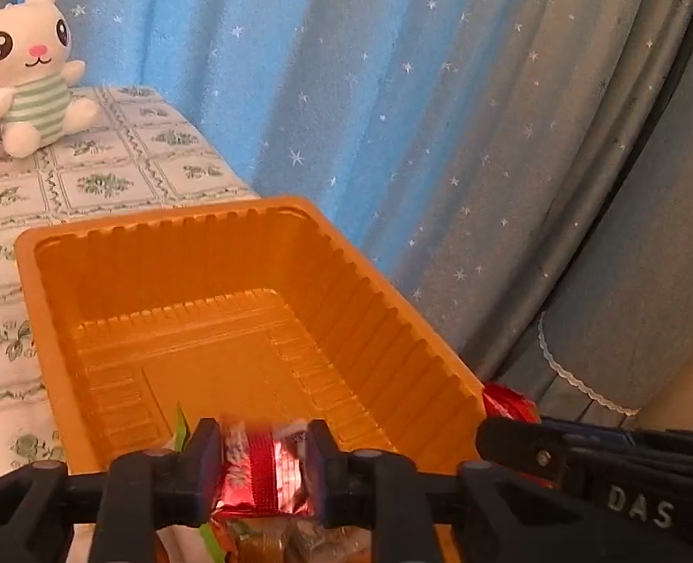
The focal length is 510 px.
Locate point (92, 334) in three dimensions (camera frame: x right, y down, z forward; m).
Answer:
(-0.165, 0.034, 0.301)

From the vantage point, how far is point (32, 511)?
0.06 metres

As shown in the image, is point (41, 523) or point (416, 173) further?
point (416, 173)

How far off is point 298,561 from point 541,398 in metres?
1.09

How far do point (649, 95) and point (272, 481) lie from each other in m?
1.16

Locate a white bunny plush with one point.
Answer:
(30, 62)

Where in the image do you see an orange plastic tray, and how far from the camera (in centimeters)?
[252,232], 36.4 centimeters

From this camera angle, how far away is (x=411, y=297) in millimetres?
1265

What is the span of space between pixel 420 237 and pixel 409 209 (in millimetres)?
80

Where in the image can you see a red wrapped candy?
[263,476]

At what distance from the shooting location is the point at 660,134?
2.993ft

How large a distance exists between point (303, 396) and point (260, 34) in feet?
2.10

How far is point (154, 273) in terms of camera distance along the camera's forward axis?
1.065ft

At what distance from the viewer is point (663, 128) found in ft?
2.95

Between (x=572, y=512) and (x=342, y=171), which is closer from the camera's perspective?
(x=572, y=512)

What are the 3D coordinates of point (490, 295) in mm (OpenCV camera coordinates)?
(356, 31, 1214)

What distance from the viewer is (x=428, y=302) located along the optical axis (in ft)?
4.12

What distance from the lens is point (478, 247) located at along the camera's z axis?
1150 millimetres

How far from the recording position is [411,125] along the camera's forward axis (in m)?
0.98

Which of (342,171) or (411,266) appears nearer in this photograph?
(342,171)
